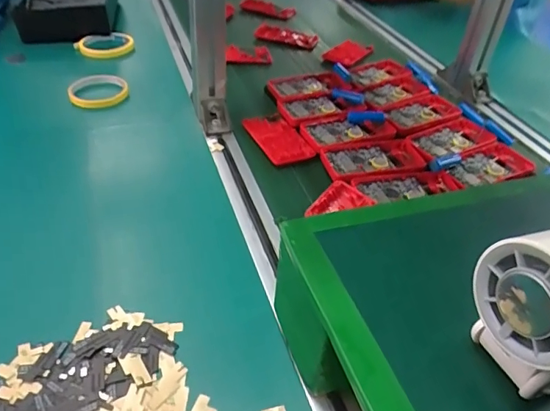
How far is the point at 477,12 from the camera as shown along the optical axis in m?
0.69

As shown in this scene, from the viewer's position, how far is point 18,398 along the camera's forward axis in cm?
34.8

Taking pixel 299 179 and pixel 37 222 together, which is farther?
pixel 37 222

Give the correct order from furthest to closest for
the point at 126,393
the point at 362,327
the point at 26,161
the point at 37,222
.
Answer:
the point at 37,222
the point at 26,161
the point at 126,393
the point at 362,327

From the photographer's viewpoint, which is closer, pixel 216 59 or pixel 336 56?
pixel 216 59

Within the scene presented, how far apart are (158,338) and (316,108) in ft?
1.32

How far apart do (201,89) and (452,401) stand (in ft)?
1.63

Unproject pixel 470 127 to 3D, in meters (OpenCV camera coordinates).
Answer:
(0.271, -0.109, 0.646)

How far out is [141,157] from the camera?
113.3 centimetres

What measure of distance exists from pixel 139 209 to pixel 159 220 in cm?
6.1

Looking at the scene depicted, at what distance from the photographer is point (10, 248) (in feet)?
4.09

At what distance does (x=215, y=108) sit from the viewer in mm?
634

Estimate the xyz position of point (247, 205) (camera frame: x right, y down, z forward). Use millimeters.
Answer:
(-33, 0, 559)

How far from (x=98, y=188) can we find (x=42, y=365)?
881mm

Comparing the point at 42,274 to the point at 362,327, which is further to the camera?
the point at 42,274

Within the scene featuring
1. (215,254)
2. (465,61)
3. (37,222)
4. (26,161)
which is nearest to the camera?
(465,61)

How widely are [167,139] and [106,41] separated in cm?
28.9

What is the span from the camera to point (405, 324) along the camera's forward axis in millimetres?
300

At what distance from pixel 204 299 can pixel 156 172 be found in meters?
0.47

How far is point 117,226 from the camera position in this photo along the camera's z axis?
4.232ft

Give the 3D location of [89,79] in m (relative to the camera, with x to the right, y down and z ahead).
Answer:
(-0.282, -0.192, 0.707)

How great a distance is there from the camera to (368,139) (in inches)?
23.93

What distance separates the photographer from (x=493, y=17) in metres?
0.70
